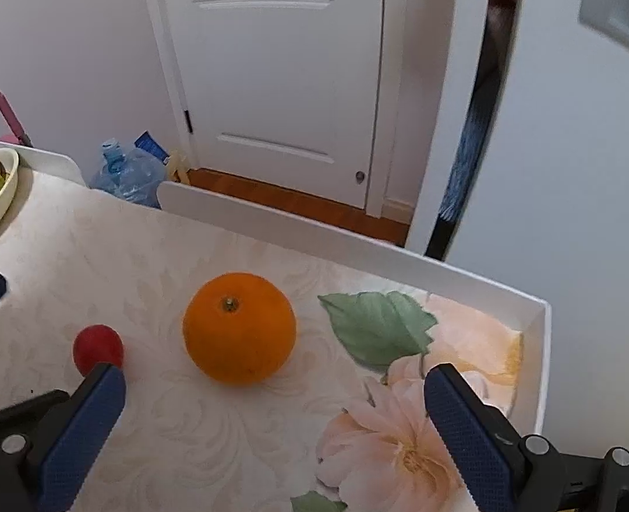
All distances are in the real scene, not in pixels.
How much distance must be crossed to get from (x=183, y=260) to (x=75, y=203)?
0.145 m

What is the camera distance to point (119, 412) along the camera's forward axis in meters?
0.091

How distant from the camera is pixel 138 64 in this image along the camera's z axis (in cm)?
103.5

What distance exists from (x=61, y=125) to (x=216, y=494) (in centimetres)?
112.8

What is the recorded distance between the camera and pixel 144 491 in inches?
5.38

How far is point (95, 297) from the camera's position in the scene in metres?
0.212

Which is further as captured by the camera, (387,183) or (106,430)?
(387,183)

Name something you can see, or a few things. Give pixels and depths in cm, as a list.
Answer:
- red fruit (98, 344): 16.5 cm

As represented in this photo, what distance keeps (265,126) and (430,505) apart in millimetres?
1275

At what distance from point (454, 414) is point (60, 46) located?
119.0 cm

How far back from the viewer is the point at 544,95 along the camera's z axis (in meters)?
0.161

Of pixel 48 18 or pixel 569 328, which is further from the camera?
pixel 48 18

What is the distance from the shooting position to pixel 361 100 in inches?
40.30

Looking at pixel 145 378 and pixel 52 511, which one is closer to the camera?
pixel 52 511

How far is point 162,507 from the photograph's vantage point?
0.132 metres

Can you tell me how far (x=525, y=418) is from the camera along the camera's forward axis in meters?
0.140

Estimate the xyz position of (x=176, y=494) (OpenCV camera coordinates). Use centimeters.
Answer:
(-6.5, 11.8, 13.8)

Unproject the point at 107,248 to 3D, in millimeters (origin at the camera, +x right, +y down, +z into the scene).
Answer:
(-157, -7, 240)
